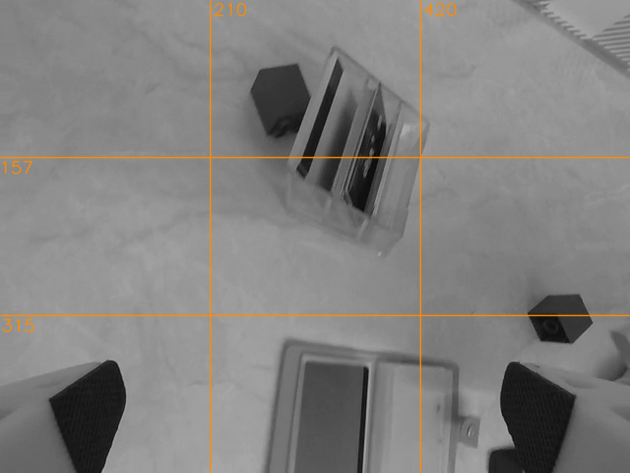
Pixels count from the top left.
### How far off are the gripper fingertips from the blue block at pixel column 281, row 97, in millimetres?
About 231 millimetres

